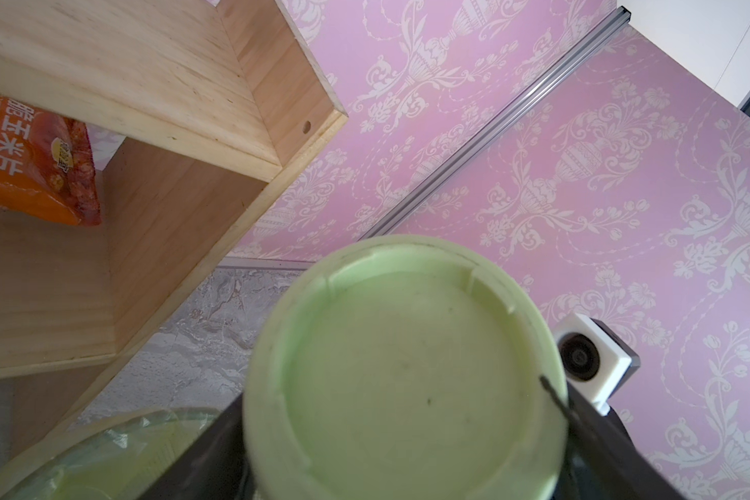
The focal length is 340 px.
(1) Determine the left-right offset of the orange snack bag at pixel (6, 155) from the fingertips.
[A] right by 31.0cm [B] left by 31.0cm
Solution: [B]
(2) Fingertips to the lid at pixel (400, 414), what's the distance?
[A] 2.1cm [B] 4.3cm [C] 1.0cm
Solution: [A]
